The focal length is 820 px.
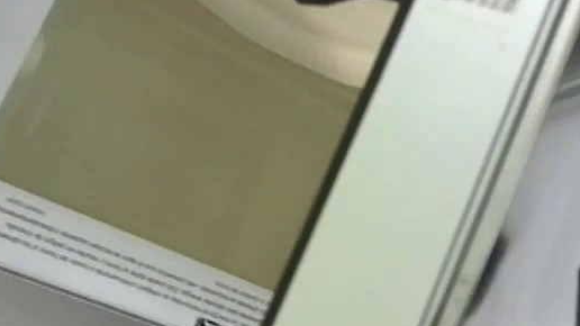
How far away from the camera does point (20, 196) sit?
0.373 m

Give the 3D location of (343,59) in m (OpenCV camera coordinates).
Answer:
(0.039, -0.074, 0.596)

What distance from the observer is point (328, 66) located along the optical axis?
2.045ft

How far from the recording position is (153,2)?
689 millimetres

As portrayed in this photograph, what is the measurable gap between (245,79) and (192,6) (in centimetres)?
7.6

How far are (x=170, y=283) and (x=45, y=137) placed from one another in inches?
12.68

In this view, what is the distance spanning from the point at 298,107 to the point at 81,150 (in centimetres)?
18.2

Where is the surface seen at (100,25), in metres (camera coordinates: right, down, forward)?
(-0.141, -0.105, 0.691)

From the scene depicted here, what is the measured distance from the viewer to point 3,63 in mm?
372

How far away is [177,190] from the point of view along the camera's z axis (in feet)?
2.354

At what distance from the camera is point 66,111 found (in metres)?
0.689

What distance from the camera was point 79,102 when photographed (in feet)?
2.267

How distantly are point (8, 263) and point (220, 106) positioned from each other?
0.377m

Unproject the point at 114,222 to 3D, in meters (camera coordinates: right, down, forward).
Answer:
(-0.075, 0.027, 0.386)

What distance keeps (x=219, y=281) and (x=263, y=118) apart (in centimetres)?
35.6

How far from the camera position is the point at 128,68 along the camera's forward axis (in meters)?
0.704

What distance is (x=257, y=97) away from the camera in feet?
2.432
